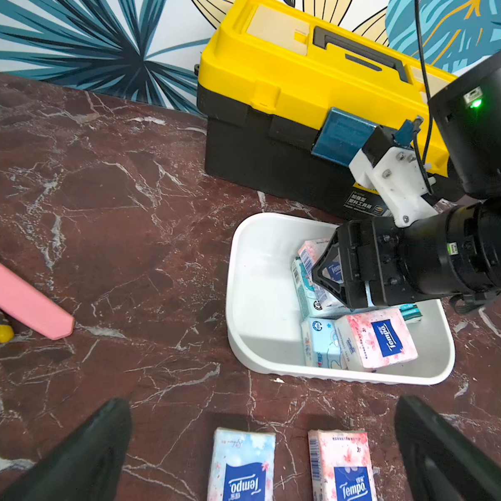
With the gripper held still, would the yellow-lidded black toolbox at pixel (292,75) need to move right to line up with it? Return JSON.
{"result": false}

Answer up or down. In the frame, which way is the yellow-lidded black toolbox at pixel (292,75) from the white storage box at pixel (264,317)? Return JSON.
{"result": "up"}

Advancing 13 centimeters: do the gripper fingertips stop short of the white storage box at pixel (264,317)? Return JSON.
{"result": true}

